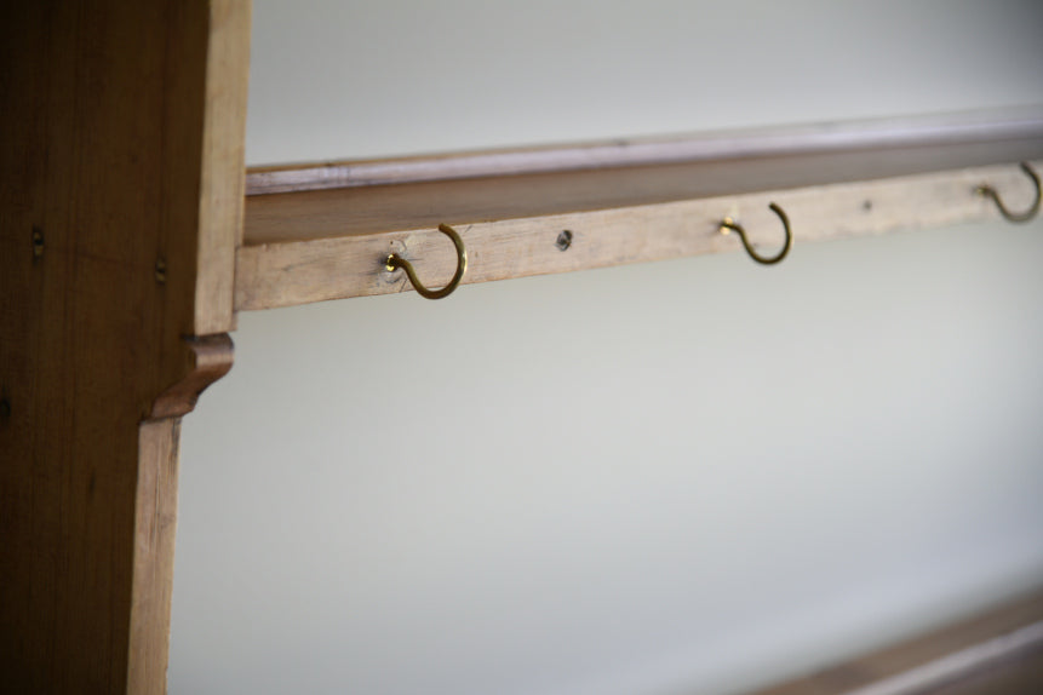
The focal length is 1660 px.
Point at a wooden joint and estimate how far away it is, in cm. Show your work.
Location: (196, 374)
Edge pixels: (159, 419), (228, 334)
Span in pixels = sqrt((228 - 159)^2 + (419 - 334)^2) = 109 px
True span: about 4.7 cm
Distance = focal length * true span / span in pixels = 1660 * 4.7 / 109 = 71.6 cm
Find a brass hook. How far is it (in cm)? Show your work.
Location: (412, 273)
Edge pixels: (388, 271), (466, 254)
Span in pixels = sqrt((466 - 388)^2 + (271 - 254)^2) = 80 px
True span: about 3.7 cm
Distance = focal length * true span / span in pixels = 1660 * 3.7 / 80 = 76.8 cm
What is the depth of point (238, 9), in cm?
68.3
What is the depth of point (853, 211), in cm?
97.7
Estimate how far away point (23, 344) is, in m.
0.785
